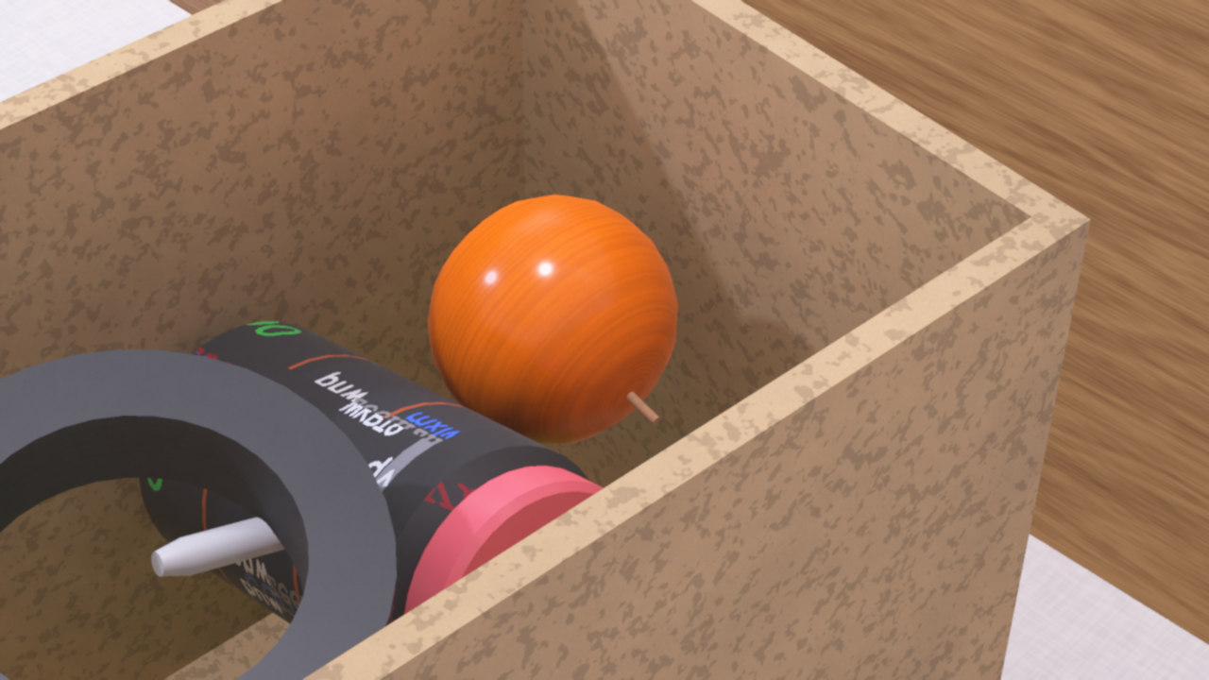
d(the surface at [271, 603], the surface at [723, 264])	153 mm
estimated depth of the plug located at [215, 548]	535 mm
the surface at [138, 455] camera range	542 mm
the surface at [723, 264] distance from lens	645 mm
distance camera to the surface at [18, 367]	604 mm
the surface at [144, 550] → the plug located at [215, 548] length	149 mm
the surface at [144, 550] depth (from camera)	676 mm
